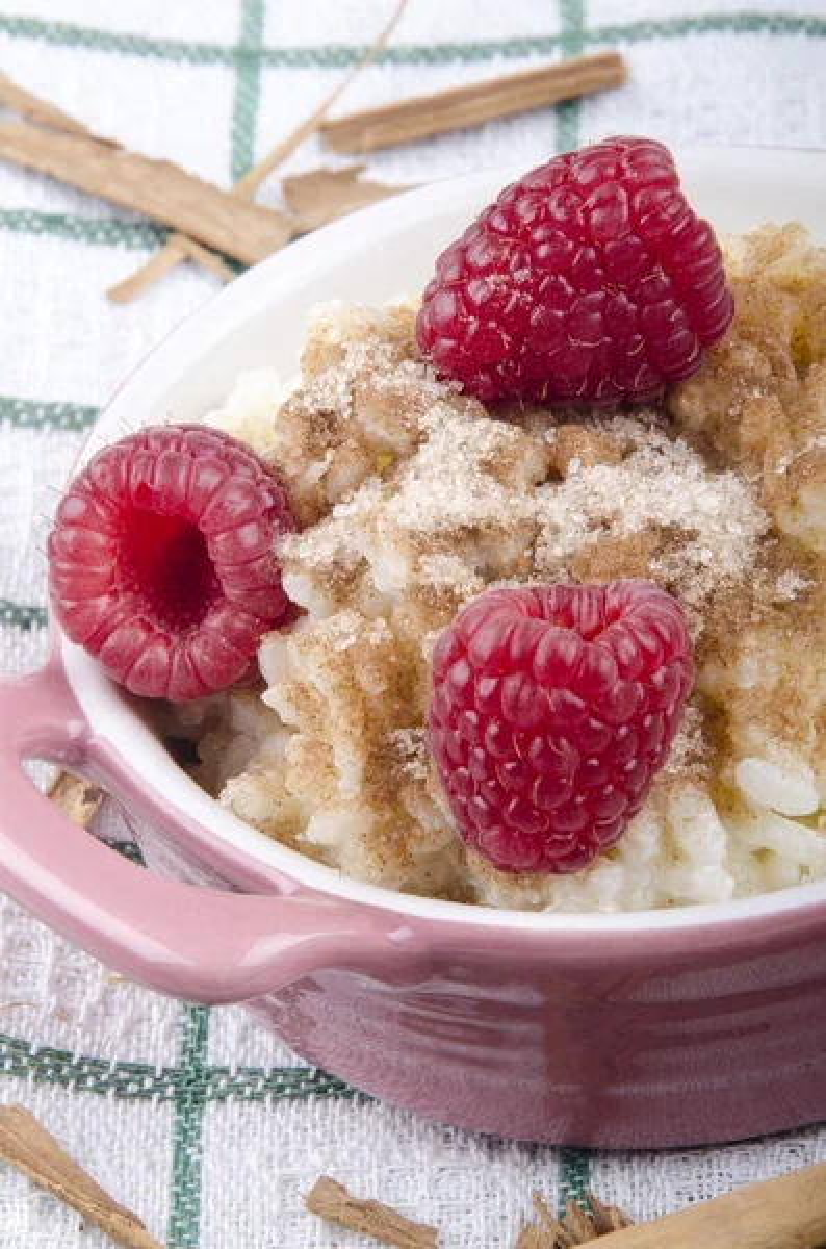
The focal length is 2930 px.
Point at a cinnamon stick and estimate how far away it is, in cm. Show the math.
Pixel: (473, 105)
Edge pixels: (325, 140), (625, 65)
Size in pixels = sqrt((625 - 325)**2 + (140 - 65)**2) = 309 px
True size ~ 3.0 cm
Depth = focal length * true size / size in pixels = 2930 * 3.0 / 309 = 28.4 cm
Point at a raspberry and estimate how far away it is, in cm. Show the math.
Pixel: (579, 284)
Edge pixels: (425, 350), (708, 230)
Size in pixels = sqrt((708 - 425)**2 + (350 - 230)**2) = 307 px
True size ~ 2.1 cm
Depth = focal length * true size / size in pixels = 2930 * 2.1 / 307 = 20.0 cm
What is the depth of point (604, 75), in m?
0.281
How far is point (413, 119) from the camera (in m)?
0.281
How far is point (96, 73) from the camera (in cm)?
28.5
